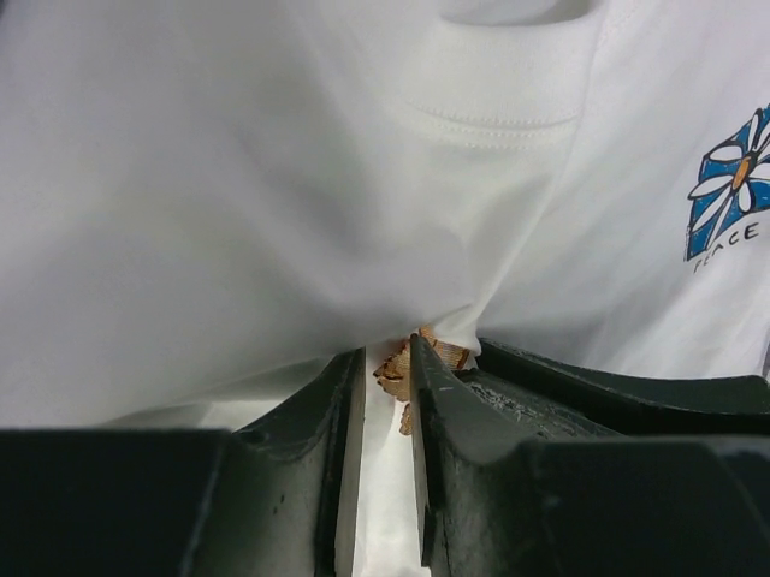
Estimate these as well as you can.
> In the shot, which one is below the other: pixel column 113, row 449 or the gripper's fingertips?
In the shot, pixel column 113, row 449 is below the gripper's fingertips.
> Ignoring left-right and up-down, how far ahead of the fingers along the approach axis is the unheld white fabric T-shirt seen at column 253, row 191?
That'd be 0.2 in.
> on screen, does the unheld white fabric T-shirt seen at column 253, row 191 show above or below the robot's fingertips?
In the photo, the unheld white fabric T-shirt seen at column 253, row 191 is above the robot's fingertips.
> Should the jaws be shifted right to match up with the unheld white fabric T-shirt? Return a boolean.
False
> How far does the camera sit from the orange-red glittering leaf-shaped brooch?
It's about 6.3 in away.
